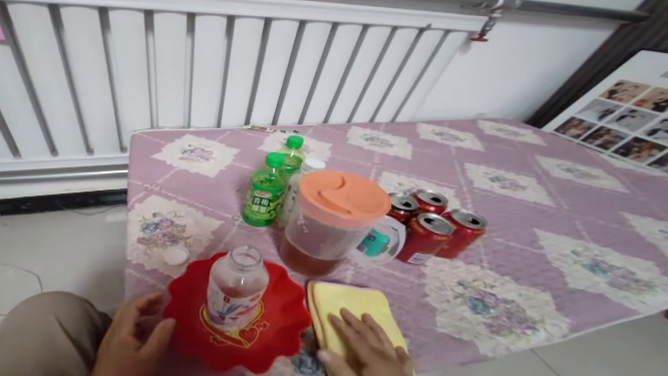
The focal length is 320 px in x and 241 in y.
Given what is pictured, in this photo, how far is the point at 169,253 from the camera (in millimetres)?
497

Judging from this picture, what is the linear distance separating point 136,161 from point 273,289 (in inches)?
19.76

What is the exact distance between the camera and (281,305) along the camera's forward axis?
1.607 feet

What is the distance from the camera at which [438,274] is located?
2.161 feet

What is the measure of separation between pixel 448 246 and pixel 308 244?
27.8 centimetres

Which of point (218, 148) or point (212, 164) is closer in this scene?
point (212, 164)

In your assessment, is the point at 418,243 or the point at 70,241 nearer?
the point at 418,243

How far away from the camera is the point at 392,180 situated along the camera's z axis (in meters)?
0.894

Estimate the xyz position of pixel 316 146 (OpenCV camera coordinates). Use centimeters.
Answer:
(-5.2, -16.4, 96.6)

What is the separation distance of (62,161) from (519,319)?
1.011 metres

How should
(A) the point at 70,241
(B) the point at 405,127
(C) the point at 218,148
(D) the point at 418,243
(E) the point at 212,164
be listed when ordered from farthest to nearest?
(B) the point at 405,127 > (A) the point at 70,241 > (C) the point at 218,148 > (E) the point at 212,164 > (D) the point at 418,243

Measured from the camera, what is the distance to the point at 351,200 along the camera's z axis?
0.454m

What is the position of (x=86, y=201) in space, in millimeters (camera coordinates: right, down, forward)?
(-882, 84, 967)

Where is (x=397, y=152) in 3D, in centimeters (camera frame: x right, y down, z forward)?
(17.8, -14.8, 104.3)

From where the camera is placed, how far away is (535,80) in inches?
69.34

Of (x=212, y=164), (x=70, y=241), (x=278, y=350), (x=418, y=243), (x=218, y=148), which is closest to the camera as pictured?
(x=278, y=350)

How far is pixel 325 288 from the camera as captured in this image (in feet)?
1.664

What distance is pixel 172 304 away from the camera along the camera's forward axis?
41.6 cm

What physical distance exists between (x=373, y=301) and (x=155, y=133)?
28.90 inches

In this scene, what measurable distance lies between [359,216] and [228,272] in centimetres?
18.5

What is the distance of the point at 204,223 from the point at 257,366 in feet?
0.972

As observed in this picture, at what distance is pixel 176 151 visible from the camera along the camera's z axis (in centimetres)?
74.9
